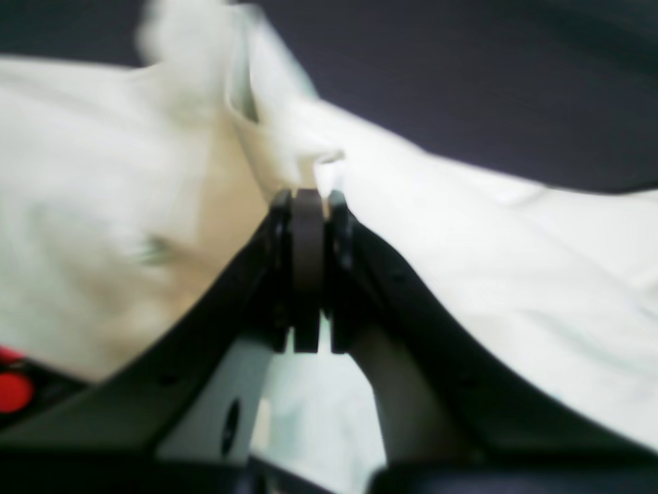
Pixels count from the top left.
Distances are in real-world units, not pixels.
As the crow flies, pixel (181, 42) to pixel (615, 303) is 9.0 inches.
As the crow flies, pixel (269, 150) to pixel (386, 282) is 3.8 inches.
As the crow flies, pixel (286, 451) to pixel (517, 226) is 6.5 inches.
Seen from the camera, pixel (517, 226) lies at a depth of 6.6 inches.
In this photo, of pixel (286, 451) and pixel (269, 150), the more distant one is pixel (286, 451).
